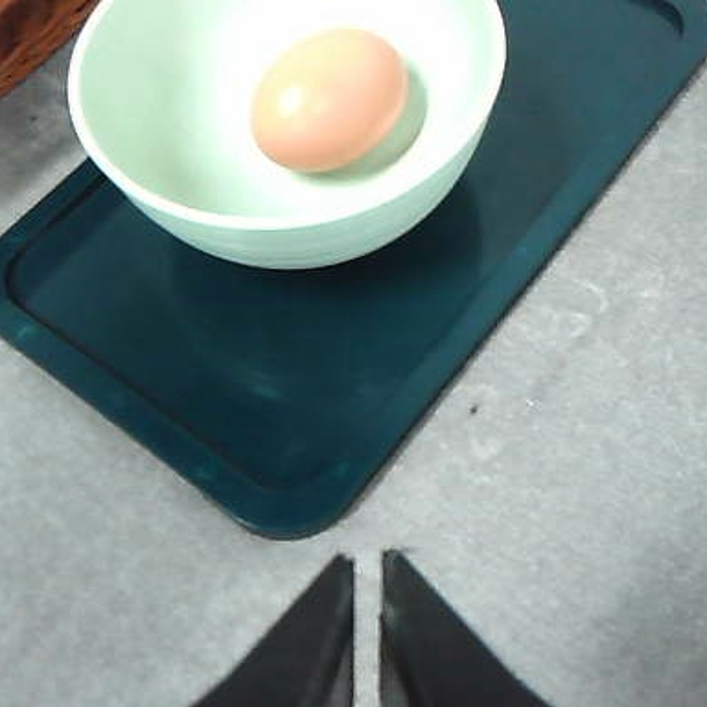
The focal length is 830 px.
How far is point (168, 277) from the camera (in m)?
0.297
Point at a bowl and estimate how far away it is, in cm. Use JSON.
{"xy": [286, 199], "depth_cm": 29.9}
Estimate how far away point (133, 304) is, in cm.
29.2
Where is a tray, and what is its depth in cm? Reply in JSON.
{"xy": [315, 385], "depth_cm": 27.2}
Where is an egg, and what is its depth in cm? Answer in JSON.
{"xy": [328, 102], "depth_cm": 27.3}
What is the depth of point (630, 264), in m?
0.287
